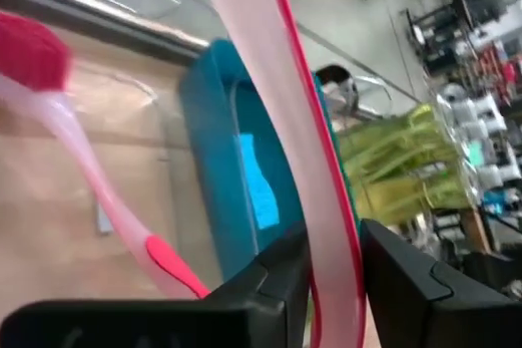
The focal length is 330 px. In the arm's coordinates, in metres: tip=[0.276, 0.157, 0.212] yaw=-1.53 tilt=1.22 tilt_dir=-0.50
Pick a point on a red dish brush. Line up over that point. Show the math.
Red dish brush: pixel (28, 54)
Going straight down, the gripper lands at: (72, 310)
Error right in the picture ≈ -0.090 m
Error up in the picture ≈ 0.116 m
Picture right, in the arm's axes = (cos(yaw), sin(yaw)) = (cos(-1.53), sin(-1.53)) = (0.041, -0.999)
Picture up, in the arm's axes = (-sin(yaw), cos(yaw)) = (0.999, 0.041)
Move = error right × picture right + error up × picture up = -0.090 × (0.041, -0.999) + 0.116 × (0.999, 0.041) = (0.112, 0.095) m
Goal = tip + move = (0.276, 0.157) + (0.112, 0.095) = (0.388, 0.252) m
Length of the move = √(0.112² + 0.095²) = 0.147 m
Lined up already (within 0.02 m)? 0.147 ≥ 0.02, so no
